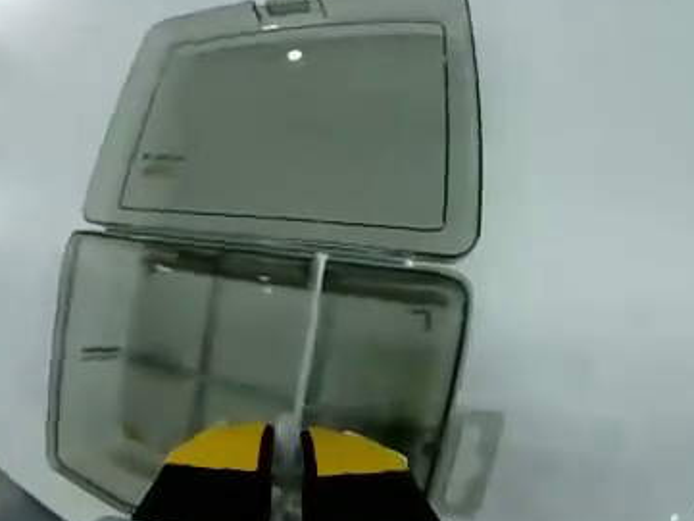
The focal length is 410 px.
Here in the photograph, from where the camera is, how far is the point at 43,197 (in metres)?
0.216

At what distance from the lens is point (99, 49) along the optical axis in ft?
0.741

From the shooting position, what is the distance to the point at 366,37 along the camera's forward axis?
149mm

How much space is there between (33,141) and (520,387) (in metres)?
0.343

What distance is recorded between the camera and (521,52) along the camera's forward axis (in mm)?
161

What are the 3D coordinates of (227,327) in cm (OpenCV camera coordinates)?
(-5.2, 3.0, 17.3)

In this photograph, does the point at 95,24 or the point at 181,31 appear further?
the point at 95,24

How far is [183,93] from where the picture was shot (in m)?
0.166

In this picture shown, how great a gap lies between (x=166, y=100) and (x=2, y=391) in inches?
9.49

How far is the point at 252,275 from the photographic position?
0.173 m

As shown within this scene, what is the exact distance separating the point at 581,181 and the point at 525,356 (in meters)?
0.075

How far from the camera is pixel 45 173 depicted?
21.9cm

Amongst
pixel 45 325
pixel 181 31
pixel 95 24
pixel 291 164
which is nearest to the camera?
pixel 291 164

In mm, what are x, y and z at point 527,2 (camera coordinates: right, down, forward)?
(98, -128, 163)

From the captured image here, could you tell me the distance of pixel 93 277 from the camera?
0.512ft

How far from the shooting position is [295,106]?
0.499ft

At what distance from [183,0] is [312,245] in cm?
20.7

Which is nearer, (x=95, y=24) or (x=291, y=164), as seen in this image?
(x=291, y=164)

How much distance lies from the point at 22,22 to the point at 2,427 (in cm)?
41.0

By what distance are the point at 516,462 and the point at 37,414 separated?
274 mm

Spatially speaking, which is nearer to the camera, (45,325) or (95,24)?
(45,325)

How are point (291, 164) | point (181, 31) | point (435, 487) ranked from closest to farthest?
point (435, 487), point (291, 164), point (181, 31)

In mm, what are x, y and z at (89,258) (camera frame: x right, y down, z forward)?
(-112, 0, 152)
